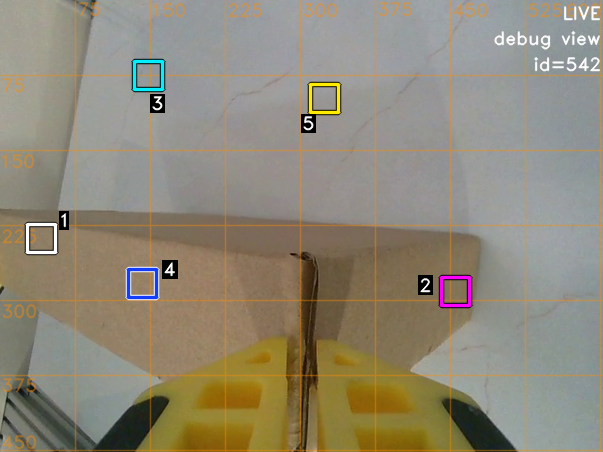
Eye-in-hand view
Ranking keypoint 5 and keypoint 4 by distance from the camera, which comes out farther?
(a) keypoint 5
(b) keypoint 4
a

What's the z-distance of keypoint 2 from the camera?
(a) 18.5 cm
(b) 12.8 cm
a

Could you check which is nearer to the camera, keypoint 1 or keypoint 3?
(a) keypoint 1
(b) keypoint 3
a

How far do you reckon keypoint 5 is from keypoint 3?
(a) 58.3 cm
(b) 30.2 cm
b

